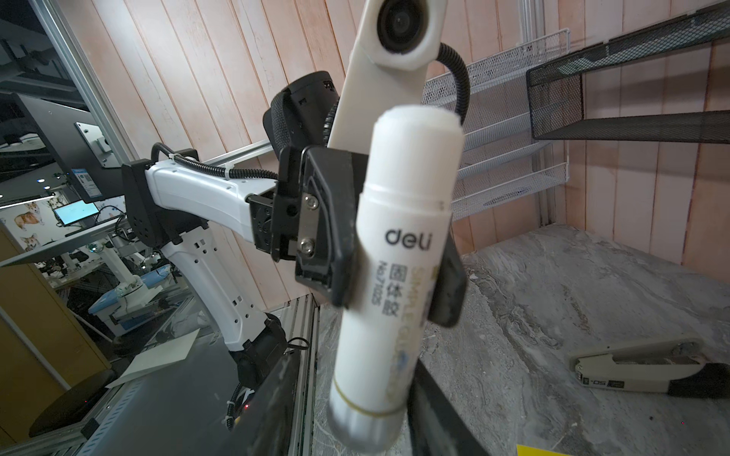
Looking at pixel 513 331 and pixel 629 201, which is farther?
pixel 629 201

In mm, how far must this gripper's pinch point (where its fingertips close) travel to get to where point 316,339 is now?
552

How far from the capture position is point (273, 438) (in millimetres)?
69

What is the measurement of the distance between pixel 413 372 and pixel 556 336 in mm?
491

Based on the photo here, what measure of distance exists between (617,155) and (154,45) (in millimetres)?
1059

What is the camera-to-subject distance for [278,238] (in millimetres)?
150

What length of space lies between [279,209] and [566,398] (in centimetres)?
44.8

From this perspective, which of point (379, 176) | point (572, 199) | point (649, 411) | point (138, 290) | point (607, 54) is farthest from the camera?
point (138, 290)

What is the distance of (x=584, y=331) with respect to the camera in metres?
0.411

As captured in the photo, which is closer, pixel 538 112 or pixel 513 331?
pixel 513 331

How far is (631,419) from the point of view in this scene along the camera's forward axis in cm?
30.2

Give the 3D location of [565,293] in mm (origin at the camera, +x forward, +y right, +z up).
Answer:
(488, 421, -125)

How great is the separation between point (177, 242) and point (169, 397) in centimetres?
44.1

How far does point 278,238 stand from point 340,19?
655 mm

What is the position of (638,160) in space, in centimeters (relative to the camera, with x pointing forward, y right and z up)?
(50.0, 57.3, 11.6)

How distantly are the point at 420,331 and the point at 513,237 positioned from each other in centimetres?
77.3

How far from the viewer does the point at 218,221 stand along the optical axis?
297mm

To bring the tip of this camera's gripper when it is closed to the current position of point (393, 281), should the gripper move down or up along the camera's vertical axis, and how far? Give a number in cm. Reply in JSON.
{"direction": "up", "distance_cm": 3.7}

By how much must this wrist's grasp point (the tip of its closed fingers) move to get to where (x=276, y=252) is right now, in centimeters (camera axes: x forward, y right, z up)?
(5.8, -4.1, 3.4)

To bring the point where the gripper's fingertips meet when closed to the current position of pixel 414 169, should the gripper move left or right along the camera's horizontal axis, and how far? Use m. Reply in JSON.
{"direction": "right", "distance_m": 0.016}

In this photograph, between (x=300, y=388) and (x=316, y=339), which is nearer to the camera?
(x=300, y=388)

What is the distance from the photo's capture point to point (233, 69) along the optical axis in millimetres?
626

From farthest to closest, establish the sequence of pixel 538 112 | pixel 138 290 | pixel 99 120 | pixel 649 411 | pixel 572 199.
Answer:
1. pixel 138 290
2. pixel 572 199
3. pixel 99 120
4. pixel 538 112
5. pixel 649 411

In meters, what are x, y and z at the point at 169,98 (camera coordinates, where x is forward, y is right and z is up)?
(0.635, -0.441, 0.291)

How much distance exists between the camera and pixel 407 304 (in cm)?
6.4

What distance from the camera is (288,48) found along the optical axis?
619mm

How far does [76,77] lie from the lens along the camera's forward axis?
1.907 ft
